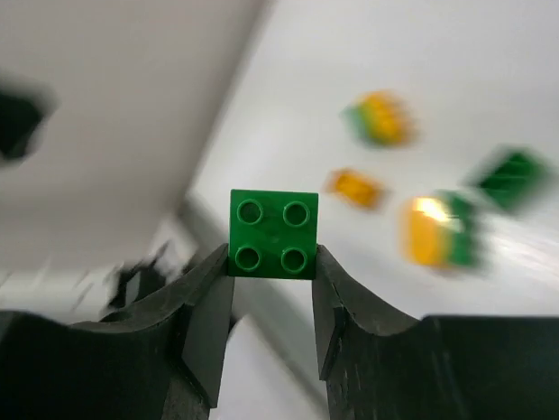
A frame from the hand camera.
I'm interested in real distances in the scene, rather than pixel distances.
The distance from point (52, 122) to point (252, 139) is 0.365 m.
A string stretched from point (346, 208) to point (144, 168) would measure 0.498 m.
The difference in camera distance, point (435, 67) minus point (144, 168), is -0.370 m.
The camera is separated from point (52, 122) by 0.645 m.
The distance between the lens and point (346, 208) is 0.427 m.
